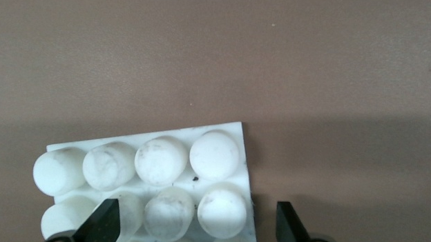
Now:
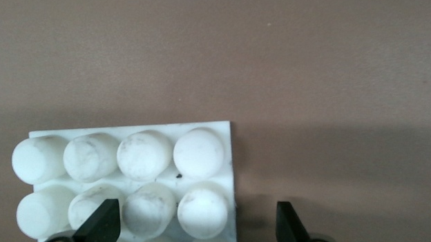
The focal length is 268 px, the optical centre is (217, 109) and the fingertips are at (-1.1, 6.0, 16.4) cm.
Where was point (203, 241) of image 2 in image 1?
[224, 241]
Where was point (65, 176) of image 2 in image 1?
[85, 186]
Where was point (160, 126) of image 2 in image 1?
[174, 131]
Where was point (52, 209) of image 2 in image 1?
[74, 219]
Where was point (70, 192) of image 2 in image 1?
[90, 202]
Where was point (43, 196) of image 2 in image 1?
[65, 207]
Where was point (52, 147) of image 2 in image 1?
[71, 159]
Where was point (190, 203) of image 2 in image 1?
[210, 204]
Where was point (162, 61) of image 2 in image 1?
[171, 67]
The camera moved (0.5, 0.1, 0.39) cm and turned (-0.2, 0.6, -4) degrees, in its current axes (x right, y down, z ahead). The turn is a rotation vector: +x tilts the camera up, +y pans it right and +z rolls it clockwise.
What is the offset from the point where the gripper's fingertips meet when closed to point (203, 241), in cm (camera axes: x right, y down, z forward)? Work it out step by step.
Same point in image 1: (224, 241)
Lens distortion: small
Corrected for the turn = (224, 241) rotated by (0.2, -0.6, 4) degrees = (212, 240)
Disparity in x = 212 - 203 = 9 px, too small to triangulate
Estimated depth ≈ 14.9 cm
Right of the camera = (x - centre x) × depth / focal length = (203 - 217) × 14.9 / 268 = -0.8 cm
Down from the camera = (y - centre y) × depth / focal length = (241 - 109) × 14.9 / 268 = 7.3 cm
From the fingertips = (right, down, depth) - fingertips = (-0.8, 7.3, 14.9) - (-1.1, 6.0, 16.4) = (0.3, 1.3, -1.5) cm
Is that point where the fingertips would close? maybe
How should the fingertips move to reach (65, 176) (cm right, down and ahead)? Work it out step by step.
Same point in image 1: (85, 186)
Lens distortion: small
Corrected for the turn = (85, 186) rotated by (0.2, -0.6, 4) degrees = (77, 176)
Disparity in x = 77 - 65 = 12 px
Pixels from centre = 77 - 217 = -140 px
Depth = (focal length × move right - pixels from centre × move ahead) / disparity = (268 × 0.5 - (-140) × 0.39) / 12 = (134 - (-54.6)) / 12 = 188.6 / 12 = 15.7 cm
Right of the camera = (x - centre x) × depth / focal length = (65 - 217) × 15.7 / 268 = -8.9 cm
Down from the camera = (y - centre y) × depth / focal length = (176 - 109) × 15.7 / 268 = 3.9 cm
From the fingertips = (right, down, depth) - fingertips = (-8.9, 3.9, 15.7) - (-1.1, 6.0, 16.4) = (-7.8, -2.1, -0.7) cm
Is that point where the fingertips would close? no
